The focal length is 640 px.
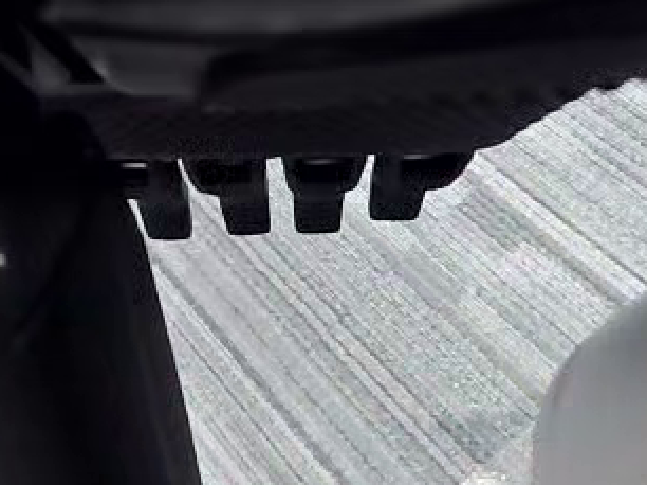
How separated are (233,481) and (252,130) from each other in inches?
23.05

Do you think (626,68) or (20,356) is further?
(626,68)

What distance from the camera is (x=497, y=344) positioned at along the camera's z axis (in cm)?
56.2

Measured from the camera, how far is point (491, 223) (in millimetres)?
597

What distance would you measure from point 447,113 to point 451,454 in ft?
1.726

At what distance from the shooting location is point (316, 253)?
2.095 ft

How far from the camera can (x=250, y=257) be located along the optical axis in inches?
25.91

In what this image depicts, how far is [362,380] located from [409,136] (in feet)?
1.758

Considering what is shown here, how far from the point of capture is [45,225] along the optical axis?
0.049 meters

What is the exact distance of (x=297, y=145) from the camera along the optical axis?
67 millimetres

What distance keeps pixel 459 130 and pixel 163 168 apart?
0.134 feet

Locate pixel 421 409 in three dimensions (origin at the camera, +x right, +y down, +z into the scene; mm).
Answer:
(86, 148, 562)

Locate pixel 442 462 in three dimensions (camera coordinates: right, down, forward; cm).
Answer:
(10.2, 18.9, 54.4)

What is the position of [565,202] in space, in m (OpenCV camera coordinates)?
(0.206, -0.032, 0.584)

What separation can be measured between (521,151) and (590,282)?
0.439ft

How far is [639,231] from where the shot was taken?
1.831 feet

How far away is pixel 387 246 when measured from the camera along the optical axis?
61.9 cm

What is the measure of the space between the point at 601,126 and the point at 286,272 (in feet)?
1.002

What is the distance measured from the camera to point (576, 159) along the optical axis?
59.3 centimetres
